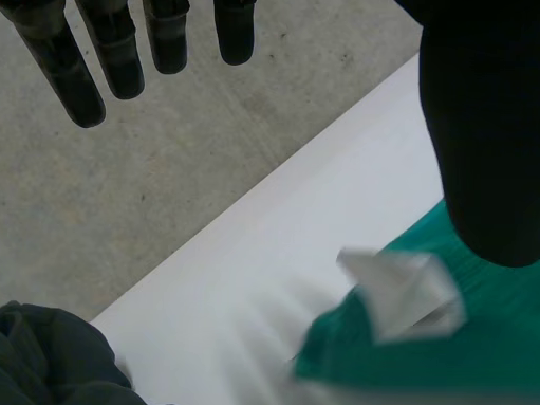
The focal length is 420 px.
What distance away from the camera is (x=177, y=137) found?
65.4 cm

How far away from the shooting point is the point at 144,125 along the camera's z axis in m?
0.63

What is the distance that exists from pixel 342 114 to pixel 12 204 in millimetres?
547

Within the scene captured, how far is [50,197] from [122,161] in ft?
0.39

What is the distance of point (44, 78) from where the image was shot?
22.76 inches

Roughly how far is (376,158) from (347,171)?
0.04 metres

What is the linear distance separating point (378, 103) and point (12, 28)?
1.781 ft

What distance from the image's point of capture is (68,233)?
0.61 metres

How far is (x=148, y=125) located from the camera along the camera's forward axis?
2.087ft

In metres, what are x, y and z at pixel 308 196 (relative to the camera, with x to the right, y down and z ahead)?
(0.045, -0.007, 0.504)

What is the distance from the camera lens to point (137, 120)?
0.63 metres

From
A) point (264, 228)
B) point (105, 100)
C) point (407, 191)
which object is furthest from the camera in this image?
point (105, 100)

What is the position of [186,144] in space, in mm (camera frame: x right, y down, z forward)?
(-134, -93, 660)

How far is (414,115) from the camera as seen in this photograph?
50.2 centimetres

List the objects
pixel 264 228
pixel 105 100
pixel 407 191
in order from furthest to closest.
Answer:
1. pixel 105 100
2. pixel 264 228
3. pixel 407 191

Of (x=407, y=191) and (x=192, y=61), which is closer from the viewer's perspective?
(x=407, y=191)

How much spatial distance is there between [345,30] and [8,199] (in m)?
0.61

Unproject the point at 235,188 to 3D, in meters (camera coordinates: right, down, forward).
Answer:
(-0.059, -0.023, 0.694)

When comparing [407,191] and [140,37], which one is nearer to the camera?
[407,191]

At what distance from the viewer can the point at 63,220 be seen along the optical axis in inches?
24.00

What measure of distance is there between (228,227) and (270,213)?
9.0cm

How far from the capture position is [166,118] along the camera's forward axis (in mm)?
645
